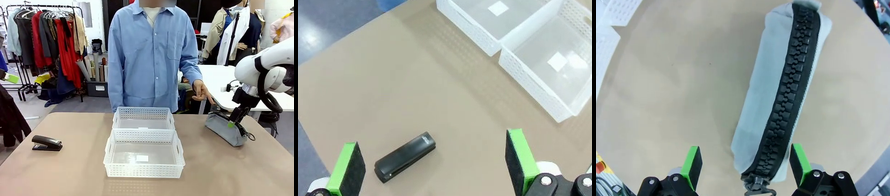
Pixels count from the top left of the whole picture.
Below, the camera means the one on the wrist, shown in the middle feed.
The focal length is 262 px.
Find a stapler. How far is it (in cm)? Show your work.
Pixel: (405, 156)
Edges: (376, 175), (433, 138)
Size in pixels = √((433 − 376)² + (175 − 138)²) = 68 px
Physical size ≈ 11.8 cm
Depth = focal length × physical size ÷ size in pixels = 262 × 11.8 ÷ 68 = 45.5 cm
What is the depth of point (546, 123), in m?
0.500
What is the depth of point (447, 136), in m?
0.495
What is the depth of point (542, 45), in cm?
59.9
